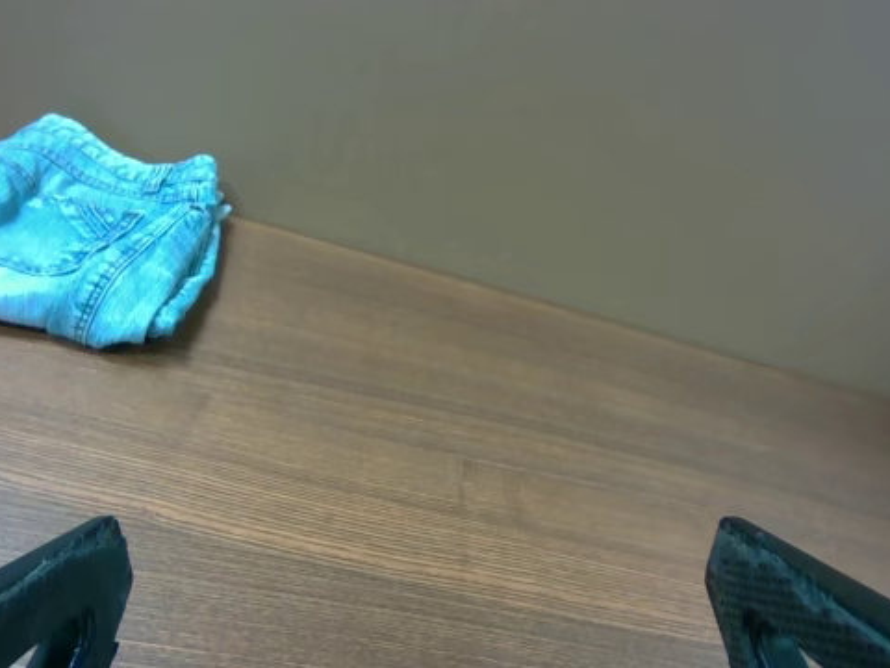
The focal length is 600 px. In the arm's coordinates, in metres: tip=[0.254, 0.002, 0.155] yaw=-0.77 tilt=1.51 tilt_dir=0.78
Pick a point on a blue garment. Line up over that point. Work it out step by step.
Blue garment: at (41, 232)
Where the gripper would land: below the picture
Offset right in the picture ~ -0.242 m
Offset up in the picture ~ 0.338 m
Picture right, in the arm's axes = (cos(yaw), sin(yaw)) = (cos(-0.77), sin(-0.77)) = (0.718, -0.696)
Picture up, in the arm's axes = (-sin(yaw), cos(yaw)) = (0.696, 0.718)
Move = offset right * picture right + offset up * picture up = -0.242 * (0.718, -0.696) + 0.338 * (0.696, 0.718) = (0.061, 0.411) m
Target = tip + move = (0.254, 0.002) + (0.061, 0.411) = (0.315, 0.413) m
Distance to move = sqrt(0.061**2 + 0.411**2) = 0.416 m
Lined up already (within 0.02 m)? 0.416 >= 0.02, so no
